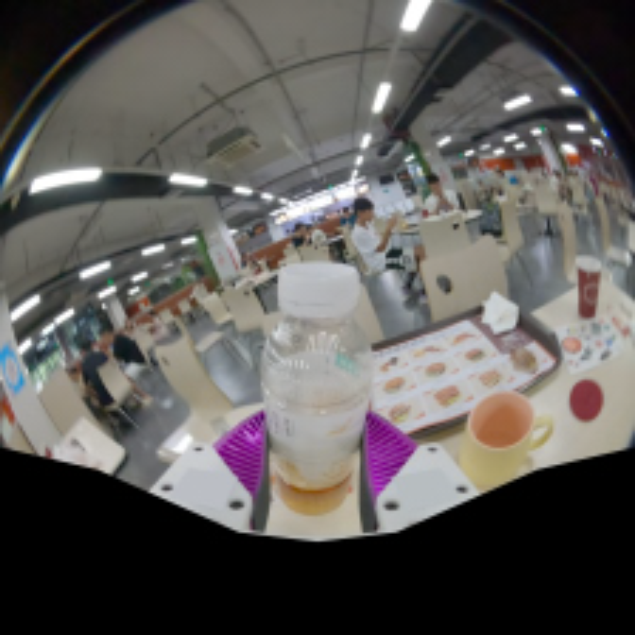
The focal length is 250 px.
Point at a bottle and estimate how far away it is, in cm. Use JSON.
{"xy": [316, 361], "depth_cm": 9.8}
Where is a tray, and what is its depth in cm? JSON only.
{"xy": [528, 327], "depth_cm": 36.9}
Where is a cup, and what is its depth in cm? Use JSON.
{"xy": [500, 432], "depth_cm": 21.8}
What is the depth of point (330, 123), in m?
4.497
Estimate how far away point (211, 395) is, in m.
1.114
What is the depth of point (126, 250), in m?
5.437
